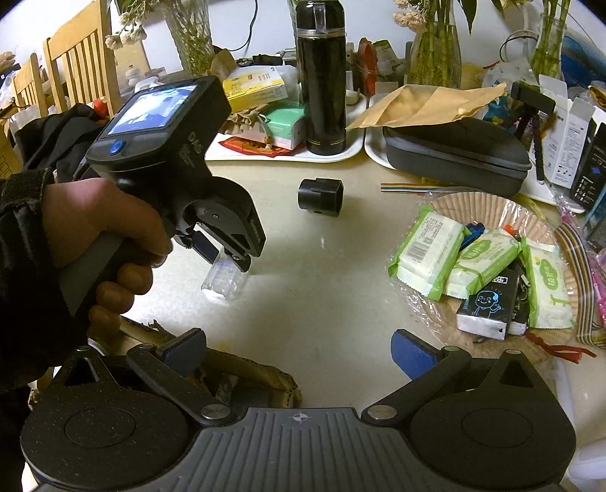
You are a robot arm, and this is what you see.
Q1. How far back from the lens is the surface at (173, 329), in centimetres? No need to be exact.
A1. 28 cm

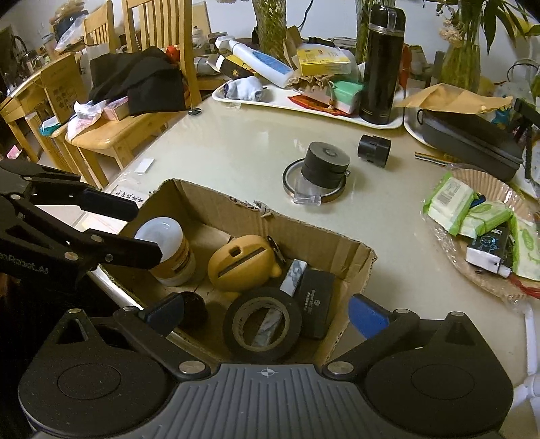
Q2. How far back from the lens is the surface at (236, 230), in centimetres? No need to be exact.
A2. 29 cm

